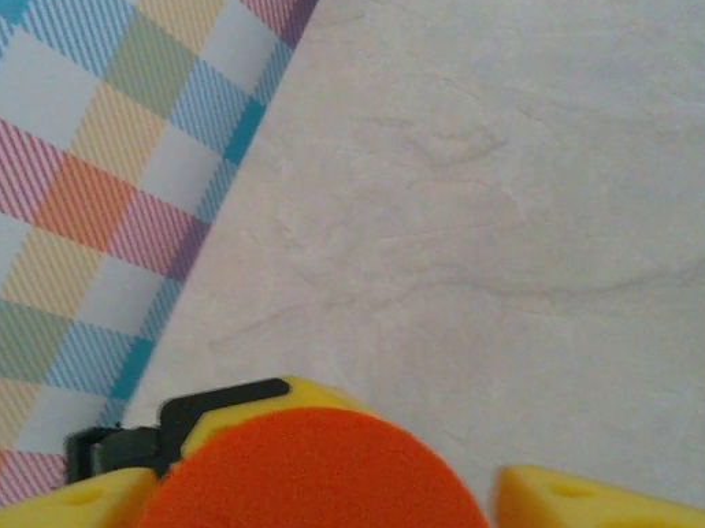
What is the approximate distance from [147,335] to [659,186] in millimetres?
593

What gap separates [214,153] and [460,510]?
67.6 centimetres

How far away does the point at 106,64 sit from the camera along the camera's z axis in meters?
0.577

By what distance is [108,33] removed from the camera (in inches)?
22.50

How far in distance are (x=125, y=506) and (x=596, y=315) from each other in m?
0.326

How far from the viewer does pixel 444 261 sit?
42.3cm

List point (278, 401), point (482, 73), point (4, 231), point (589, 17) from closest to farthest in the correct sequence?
point (278, 401)
point (589, 17)
point (482, 73)
point (4, 231)

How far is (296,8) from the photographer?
0.729 metres

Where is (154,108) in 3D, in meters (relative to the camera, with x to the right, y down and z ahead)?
(-0.233, -0.182, 0.626)

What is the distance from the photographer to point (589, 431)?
12.60 inches

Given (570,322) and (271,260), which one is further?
(271,260)

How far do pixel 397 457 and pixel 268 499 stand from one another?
19mm

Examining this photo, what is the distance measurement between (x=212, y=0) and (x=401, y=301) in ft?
1.489

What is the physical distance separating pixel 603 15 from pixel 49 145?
52.7 centimetres

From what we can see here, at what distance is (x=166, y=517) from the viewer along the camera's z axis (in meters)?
0.067

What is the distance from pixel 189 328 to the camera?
0.595 metres

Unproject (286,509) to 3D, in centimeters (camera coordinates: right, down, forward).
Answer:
(-0.9, 3.2, 6.9)

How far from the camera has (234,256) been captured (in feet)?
1.931

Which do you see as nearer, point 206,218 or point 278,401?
point 278,401

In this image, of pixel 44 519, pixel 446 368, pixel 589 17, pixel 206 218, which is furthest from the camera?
pixel 206 218

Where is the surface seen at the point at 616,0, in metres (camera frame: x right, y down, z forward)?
(0.193, -0.192, 0.414)

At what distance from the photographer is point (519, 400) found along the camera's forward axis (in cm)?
35.1

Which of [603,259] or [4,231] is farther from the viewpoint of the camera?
[4,231]
